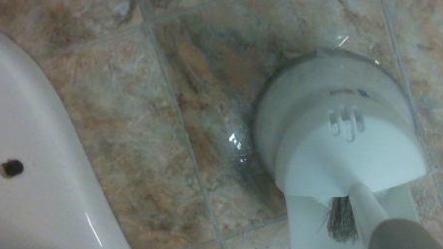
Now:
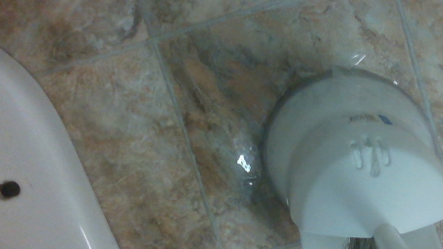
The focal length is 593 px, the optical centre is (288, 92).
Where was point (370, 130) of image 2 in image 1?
[348, 101]
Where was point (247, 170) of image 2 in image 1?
[238, 147]
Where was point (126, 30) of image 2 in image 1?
[122, 15]
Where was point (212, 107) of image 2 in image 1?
[204, 88]
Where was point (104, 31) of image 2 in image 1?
[101, 17]
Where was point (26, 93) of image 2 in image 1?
[28, 76]
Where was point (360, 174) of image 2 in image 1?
[336, 139]
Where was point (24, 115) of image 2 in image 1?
[26, 96]
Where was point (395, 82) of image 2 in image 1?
[376, 62]
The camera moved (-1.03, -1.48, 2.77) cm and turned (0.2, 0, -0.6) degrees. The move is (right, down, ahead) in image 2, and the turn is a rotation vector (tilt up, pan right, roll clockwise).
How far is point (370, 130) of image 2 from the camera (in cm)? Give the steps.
Match in image 1: (348, 101)
Lens distortion: small
Without the rotation = (348, 101) rotated by (-0.2, 0, 0.6) degrees = (348, 104)
Disparity in y = 104 - 130 = -26 px
Pixels from centre = 104 - 92 = 12 px
Depth = (focal length * move down - pixels from centre * move ahead) / disparity = (593 * (-1.48) - 12 * 2.77) / (-26) = (-877.64 - 33.24) / (-26) = -910.88 / (-26) = 35.0 cm
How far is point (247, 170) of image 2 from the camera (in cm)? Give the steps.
Match in image 1: (238, 147)
Lens distortion: small
Without the rotation = (238, 147) rotated by (-0.2, 0, 0.6) degrees = (237, 149)
Disparity in y = 149 - 170 = -21 px
Pixels from centre = 149 - 92 = 57 px
Depth = (focal length * move down - pixels from centre * move ahead) / disparity = (593 * (-1.48) - 57 * 2.77) / (-21) = (-877.64 - 157.89) / (-21) = -1035.53 / (-21) = 49.3 cm
